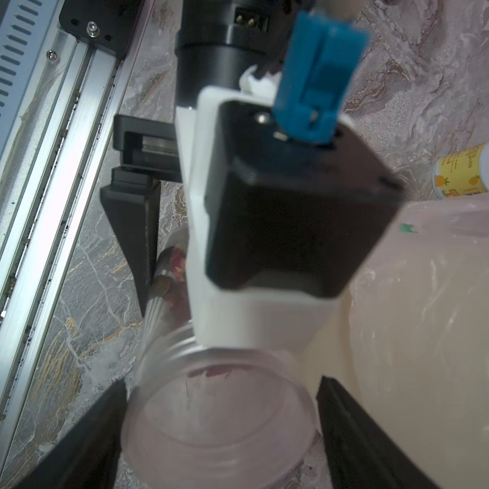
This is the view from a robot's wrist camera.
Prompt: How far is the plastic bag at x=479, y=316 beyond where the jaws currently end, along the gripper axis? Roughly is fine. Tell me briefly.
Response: 4 centimeters in the pointing direction.

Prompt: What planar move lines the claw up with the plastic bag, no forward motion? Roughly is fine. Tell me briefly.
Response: Adjust 12 centimeters to the right and 0 centimeters up.

